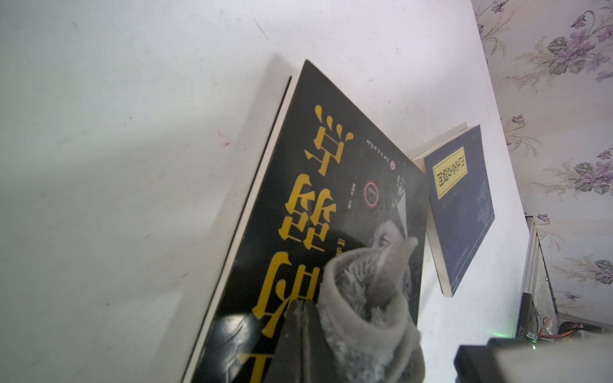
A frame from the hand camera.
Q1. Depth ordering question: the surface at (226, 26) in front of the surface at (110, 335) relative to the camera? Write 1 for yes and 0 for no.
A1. 0

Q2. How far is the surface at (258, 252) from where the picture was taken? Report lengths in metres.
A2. 0.086

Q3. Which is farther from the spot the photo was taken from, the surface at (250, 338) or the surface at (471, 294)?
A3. surface at (471, 294)

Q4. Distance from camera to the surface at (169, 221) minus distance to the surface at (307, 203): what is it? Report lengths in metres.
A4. -0.024

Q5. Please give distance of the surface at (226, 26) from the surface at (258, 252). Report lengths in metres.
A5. 0.094

